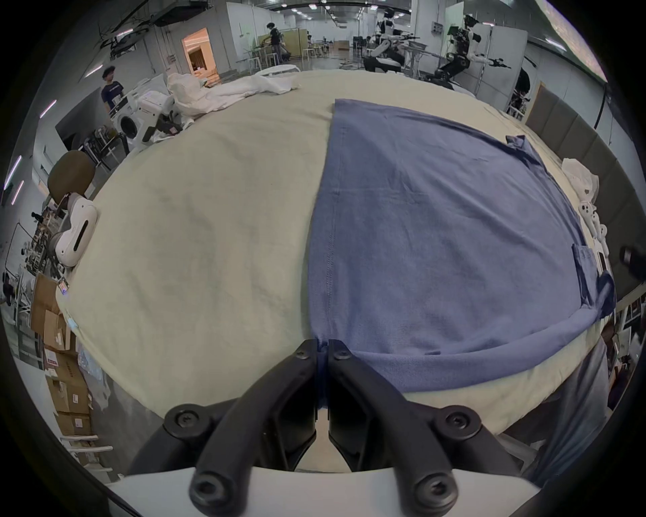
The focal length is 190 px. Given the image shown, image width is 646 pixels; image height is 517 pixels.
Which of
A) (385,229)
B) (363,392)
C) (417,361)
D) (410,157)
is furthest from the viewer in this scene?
(410,157)

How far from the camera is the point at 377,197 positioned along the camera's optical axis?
6.98 inches

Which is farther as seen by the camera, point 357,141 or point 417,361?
point 357,141

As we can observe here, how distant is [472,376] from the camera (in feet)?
0.35

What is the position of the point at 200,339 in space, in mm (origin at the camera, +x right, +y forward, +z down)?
(-100, 125, 65)

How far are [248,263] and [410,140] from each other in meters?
0.28

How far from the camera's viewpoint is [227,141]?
0.26m

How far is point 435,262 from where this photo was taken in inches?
5.79

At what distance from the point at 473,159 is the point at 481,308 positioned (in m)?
0.25

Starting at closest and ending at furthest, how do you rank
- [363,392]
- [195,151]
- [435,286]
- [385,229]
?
[363,392] < [435,286] < [385,229] < [195,151]

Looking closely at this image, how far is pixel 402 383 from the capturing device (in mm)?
112

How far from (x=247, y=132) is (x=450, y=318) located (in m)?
0.38

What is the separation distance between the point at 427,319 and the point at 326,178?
16.7 cm

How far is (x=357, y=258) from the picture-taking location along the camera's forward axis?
150 mm

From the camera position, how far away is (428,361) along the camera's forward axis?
0.11 meters

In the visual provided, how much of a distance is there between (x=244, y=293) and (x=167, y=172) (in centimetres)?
30.3

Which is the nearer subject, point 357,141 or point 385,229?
point 385,229

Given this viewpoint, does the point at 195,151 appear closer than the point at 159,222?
No

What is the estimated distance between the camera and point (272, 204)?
0.18 meters

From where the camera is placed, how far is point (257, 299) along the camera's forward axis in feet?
0.46

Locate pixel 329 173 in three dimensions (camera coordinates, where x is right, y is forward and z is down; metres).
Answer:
(0.007, 0.198, -0.095)

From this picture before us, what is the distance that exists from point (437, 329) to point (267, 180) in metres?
0.22

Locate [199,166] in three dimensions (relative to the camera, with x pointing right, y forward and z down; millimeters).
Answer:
(-191, 232, -144)
